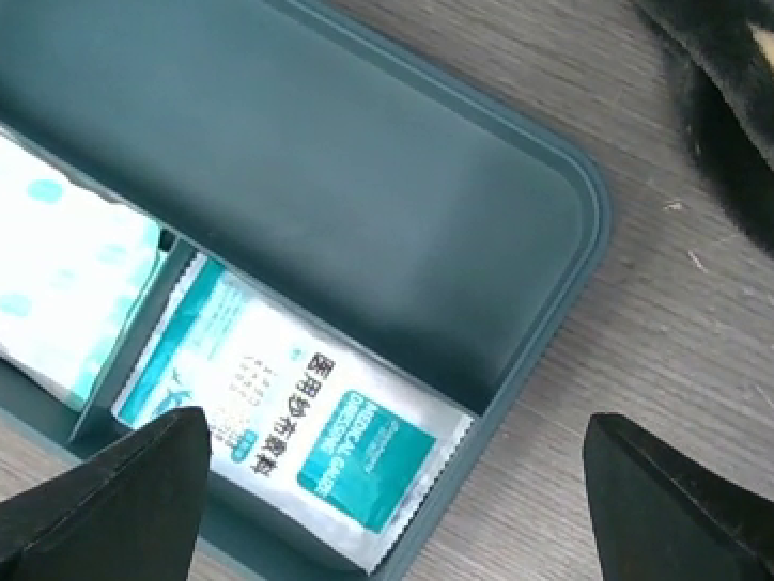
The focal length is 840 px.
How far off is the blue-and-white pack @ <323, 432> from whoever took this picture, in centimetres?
26.0 centimetres.
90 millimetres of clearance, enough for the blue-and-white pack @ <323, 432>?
Yes.
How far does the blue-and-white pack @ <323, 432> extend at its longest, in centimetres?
10.0 centimetres.
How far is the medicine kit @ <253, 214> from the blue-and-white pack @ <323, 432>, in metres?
0.073 metres.
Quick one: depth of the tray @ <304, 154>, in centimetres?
26.5 centimetres.
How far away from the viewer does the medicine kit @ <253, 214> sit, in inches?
10.6 inches.
